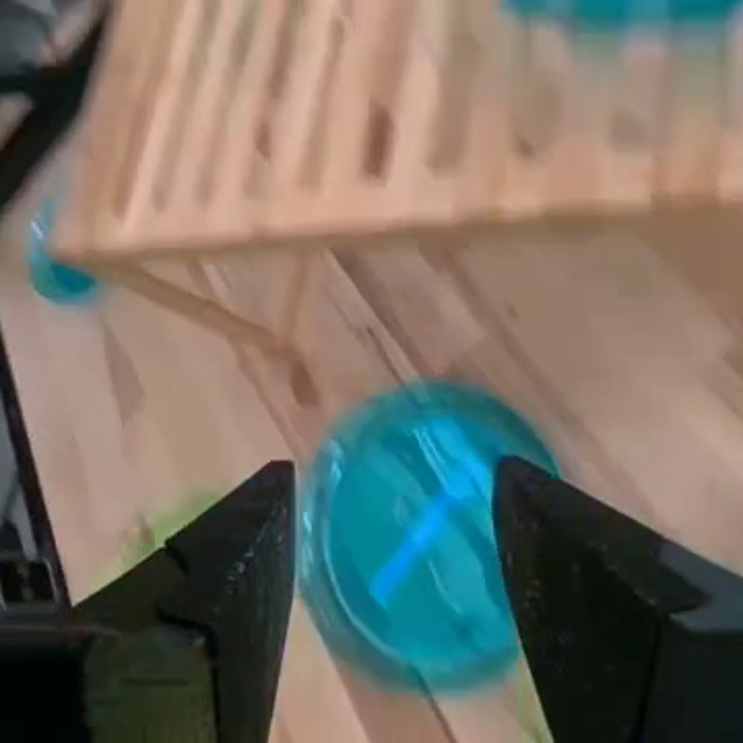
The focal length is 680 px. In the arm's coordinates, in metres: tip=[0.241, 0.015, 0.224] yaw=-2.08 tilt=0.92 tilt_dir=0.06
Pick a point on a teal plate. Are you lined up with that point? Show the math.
Teal plate: pixel (424, 541)
Spot straight below the gripper: (679, 580)
Error right in the picture ≈ -0.119 m
Error up in the picture ≈ 0.025 m
Picture right, in the arm's axes = (cos(yaw), sin(yaw)) = (cos(-2.08), sin(-2.08)) = (-0.487, -0.873)
Picture up, in the arm's axes = (-sin(yaw), cos(yaw)) = (0.873, -0.487)
Move = error right × picture right + error up × picture up = -0.119 × (-0.487, -0.873) + 0.025 × (0.873, -0.487) = (0.080, 0.092) m
Goal = tip + move = (0.241, 0.015) + (0.080, 0.092) = (0.321, 0.107) m
Length of the move = √(0.080² + 0.092²) = 0.122 m
Lined up (within 0.02 m)? 0.122 ≥ 0.02, so no
